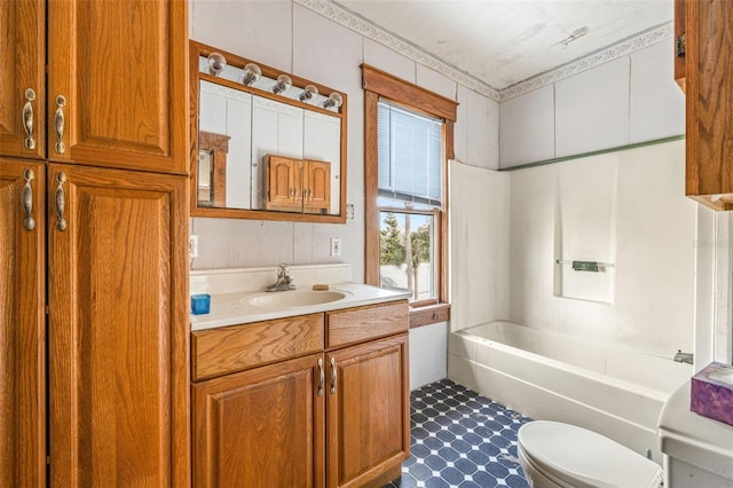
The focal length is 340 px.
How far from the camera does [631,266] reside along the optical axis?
2453mm

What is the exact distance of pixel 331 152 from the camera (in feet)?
6.74

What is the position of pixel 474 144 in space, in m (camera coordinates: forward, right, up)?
(3.04, 0.97, 0.89)

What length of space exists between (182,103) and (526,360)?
2394 mm

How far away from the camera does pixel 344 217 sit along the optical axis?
6.86ft

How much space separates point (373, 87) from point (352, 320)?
1592 millimetres

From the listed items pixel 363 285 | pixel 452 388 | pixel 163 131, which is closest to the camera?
pixel 163 131

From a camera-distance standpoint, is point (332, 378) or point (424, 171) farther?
point (424, 171)

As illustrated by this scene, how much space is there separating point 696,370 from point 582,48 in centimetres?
242

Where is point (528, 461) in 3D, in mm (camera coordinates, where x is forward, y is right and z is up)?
(1288, 615, -824)

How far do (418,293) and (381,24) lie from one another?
6.41ft

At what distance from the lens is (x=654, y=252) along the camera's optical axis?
7.68 feet

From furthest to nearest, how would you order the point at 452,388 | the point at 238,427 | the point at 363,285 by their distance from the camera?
the point at 452,388
the point at 363,285
the point at 238,427

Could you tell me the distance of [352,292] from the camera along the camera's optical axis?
1.76 m

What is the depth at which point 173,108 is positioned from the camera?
102cm

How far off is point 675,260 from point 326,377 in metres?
2.41

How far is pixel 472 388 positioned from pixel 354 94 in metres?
2.32

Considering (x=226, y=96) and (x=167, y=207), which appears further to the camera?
(x=226, y=96)

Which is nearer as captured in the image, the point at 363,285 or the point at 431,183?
the point at 363,285

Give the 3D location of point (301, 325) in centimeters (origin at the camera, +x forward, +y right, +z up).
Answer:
(134, -26, -32)

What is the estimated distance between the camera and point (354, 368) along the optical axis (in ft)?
4.93

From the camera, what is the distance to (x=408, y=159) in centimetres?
257

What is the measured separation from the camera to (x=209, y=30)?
65.7 inches
